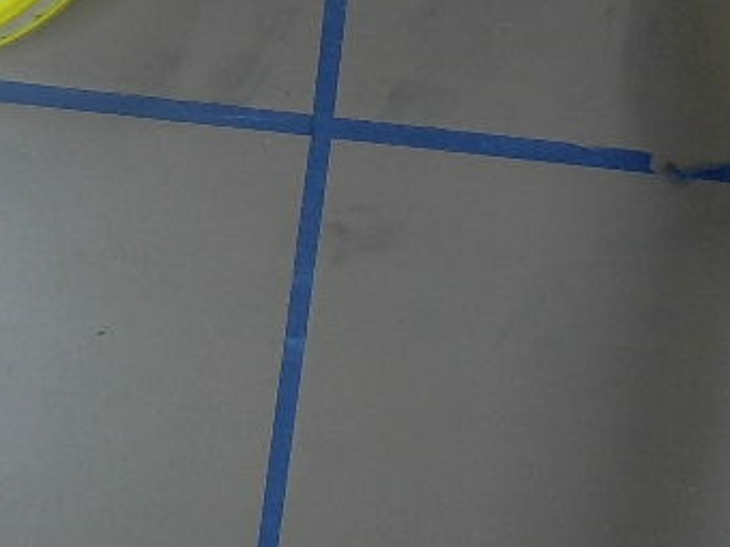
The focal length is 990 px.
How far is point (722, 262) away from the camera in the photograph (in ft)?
1.589

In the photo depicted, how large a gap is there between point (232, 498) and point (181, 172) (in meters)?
0.160

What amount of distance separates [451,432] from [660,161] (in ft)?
0.522

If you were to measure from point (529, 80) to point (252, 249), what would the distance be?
14.9cm

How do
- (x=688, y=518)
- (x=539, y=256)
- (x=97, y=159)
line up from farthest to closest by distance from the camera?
(x=688, y=518) → (x=539, y=256) → (x=97, y=159)

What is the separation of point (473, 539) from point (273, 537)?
97 millimetres

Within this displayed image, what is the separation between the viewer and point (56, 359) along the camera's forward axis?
462 mm

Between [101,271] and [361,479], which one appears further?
[361,479]

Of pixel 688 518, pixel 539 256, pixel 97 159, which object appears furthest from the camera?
pixel 688 518

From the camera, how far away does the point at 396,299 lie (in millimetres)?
472

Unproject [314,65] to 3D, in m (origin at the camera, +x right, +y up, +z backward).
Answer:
(-0.023, 0.095, -0.449)

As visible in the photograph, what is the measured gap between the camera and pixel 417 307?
47.4 cm

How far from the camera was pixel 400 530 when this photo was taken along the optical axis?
1.619ft

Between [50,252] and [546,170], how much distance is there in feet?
0.766

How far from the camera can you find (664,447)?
0.498 metres

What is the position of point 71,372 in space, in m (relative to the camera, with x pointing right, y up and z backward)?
(-0.139, -0.047, -0.464)

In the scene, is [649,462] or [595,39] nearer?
[595,39]

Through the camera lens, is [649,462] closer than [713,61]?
No

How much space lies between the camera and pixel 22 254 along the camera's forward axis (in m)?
0.451

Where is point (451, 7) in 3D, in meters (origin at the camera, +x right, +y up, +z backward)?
(0.039, 0.121, -0.450)

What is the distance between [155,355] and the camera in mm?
466

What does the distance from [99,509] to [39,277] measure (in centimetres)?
11.7

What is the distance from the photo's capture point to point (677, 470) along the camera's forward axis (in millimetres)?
501
